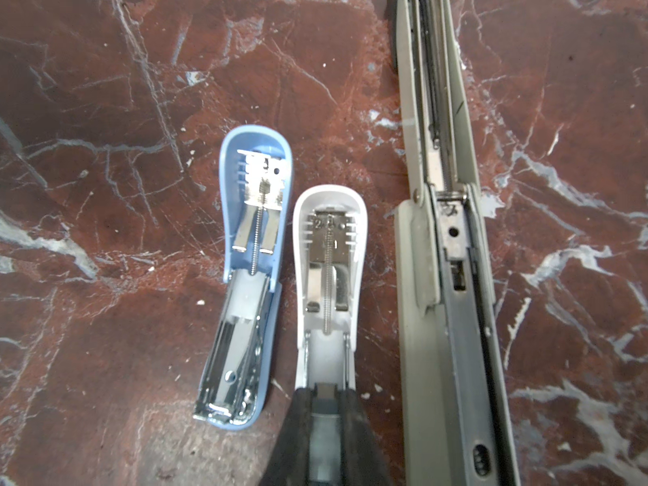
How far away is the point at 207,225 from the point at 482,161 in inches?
5.68

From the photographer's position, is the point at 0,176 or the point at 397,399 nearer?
the point at 397,399

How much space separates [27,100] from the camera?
164 mm

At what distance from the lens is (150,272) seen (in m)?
0.134

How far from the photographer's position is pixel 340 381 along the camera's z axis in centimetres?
10.5

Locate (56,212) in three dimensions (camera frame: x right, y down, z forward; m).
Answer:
(-0.143, -0.015, 0.145)

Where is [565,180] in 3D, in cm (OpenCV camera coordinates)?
(12.0, -2.9, 13.7)

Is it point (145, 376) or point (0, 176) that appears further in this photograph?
point (0, 176)

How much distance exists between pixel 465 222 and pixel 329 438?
0.087 metres

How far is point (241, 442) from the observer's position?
11.4cm

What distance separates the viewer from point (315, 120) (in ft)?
0.498

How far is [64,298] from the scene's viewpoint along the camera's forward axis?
133 mm

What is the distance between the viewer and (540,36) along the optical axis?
15.9 cm

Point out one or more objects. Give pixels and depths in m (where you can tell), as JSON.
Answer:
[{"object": "blue stapler", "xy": [252, 236], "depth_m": 0.113}, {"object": "long stapler", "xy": [448, 253], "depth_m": 0.104}, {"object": "white stapler", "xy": [330, 253]}]

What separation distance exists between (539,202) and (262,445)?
16.5 centimetres

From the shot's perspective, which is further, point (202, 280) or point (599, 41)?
point (599, 41)

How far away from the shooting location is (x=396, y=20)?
15.1cm

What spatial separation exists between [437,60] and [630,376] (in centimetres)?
15.1
